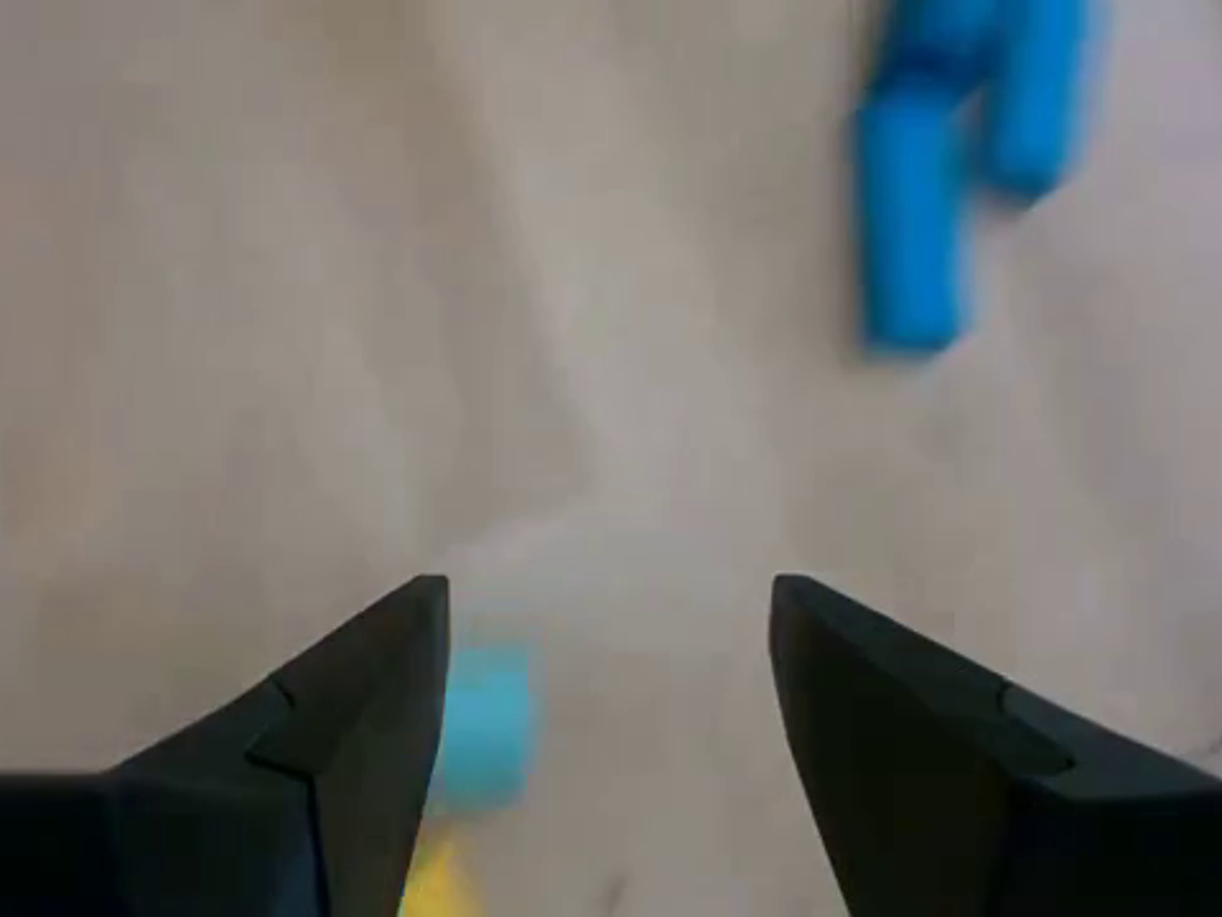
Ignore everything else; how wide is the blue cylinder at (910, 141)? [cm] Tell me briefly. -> A gripper closing on the blue cylinder at (910, 141) needs an opening of about 2.9 cm.
